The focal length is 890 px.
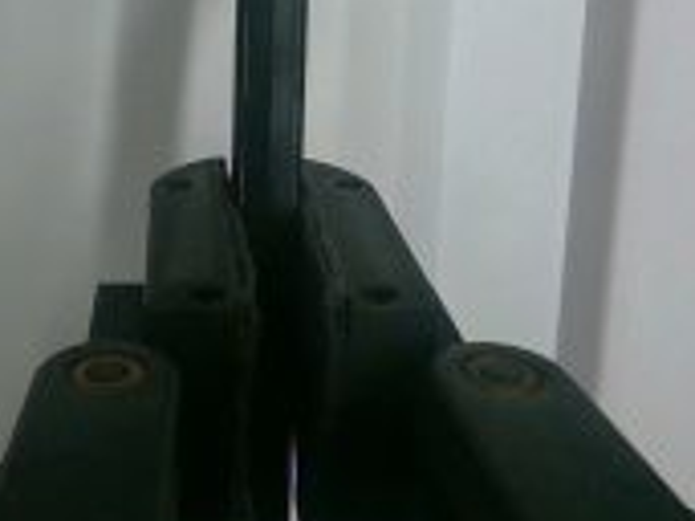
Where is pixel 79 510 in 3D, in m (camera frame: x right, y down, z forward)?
(-0.018, 0.017, 0.058)

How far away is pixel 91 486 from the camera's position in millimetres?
60

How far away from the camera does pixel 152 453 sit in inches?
2.52

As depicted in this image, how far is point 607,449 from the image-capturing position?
2.76 inches

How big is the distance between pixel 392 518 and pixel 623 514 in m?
0.027

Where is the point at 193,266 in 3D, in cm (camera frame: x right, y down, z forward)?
(-1.5, 0.1, 8.5)

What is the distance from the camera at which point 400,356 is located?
0.269 ft

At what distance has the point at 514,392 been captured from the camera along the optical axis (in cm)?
7.6

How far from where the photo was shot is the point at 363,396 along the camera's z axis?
82mm

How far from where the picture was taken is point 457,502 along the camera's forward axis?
0.230 ft

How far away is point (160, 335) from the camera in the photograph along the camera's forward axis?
3.08 inches

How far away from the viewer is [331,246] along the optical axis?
0.297 feet

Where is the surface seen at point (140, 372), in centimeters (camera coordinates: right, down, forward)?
(-1.8, 0.9, 7.3)
